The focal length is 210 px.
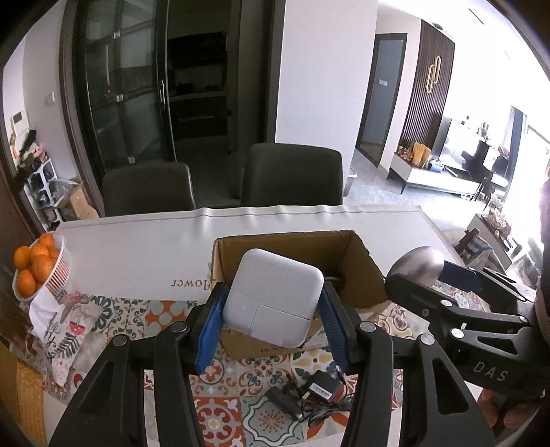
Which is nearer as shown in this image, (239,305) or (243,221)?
(239,305)

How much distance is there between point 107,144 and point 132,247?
4.439ft

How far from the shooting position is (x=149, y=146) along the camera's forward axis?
4.236 ft

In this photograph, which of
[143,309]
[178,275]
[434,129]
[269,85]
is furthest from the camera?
[434,129]

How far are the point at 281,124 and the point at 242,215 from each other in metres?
0.91

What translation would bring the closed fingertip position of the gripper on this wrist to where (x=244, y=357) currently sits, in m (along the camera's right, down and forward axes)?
(-0.047, 0.171, 0.176)

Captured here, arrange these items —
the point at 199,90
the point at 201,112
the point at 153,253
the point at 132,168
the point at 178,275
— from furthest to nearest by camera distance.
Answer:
the point at 201,112 → the point at 199,90 → the point at 132,168 → the point at 153,253 → the point at 178,275

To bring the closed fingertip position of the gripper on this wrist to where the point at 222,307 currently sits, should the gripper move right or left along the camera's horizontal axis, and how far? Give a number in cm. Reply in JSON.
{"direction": "left", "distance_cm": 2.5}

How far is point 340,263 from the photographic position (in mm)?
397

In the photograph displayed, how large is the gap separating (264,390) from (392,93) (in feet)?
13.34

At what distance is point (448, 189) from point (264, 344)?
3364mm

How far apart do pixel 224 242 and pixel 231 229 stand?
235 mm

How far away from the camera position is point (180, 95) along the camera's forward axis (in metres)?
2.39

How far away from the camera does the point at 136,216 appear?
1.863 ft

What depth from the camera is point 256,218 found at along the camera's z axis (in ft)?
1.93

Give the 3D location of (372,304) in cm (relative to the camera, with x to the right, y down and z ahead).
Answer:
(15.5, 10.9, 28.9)

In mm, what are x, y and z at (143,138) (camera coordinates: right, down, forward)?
(-948, -703, 1230)

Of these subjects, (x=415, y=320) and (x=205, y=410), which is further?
(x=415, y=320)

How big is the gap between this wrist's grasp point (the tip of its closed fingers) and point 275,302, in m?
0.03

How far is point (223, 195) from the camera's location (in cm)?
190.3

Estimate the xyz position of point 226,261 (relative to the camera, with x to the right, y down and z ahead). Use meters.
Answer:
(-0.077, 0.046, 0.346)

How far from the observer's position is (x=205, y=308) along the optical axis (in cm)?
9.1

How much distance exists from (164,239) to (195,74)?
9.774 ft

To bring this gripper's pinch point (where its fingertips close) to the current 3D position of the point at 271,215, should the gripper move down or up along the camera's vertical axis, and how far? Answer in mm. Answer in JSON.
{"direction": "up", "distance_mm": 88}

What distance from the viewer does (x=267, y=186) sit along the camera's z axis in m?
0.76

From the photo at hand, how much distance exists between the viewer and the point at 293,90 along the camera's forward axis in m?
1.06

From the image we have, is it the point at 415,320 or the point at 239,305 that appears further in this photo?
the point at 415,320
